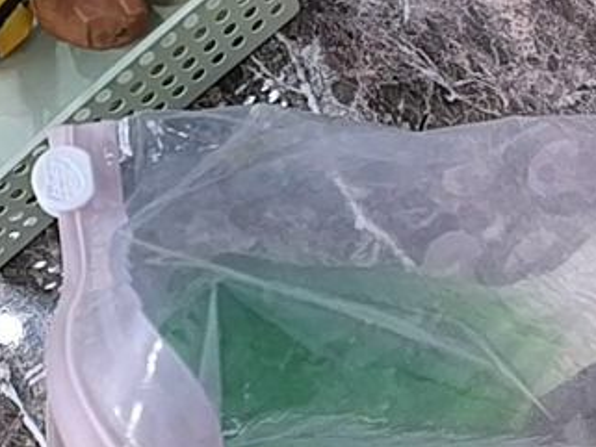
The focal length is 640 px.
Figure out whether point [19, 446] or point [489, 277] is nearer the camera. From the camera's viewpoint, the closer of point [489, 277] and point [19, 446] is point [489, 277].
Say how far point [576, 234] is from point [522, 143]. The direct distance between point [576, 234] and point [522, 143] works out to 2.3 inches.
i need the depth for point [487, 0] In camera coordinates, point [487, 0] has a depth of 13.8 inches.
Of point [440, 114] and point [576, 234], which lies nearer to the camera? From the camera's viewpoint, the closer of point [440, 114] and point [576, 234] is point [576, 234].
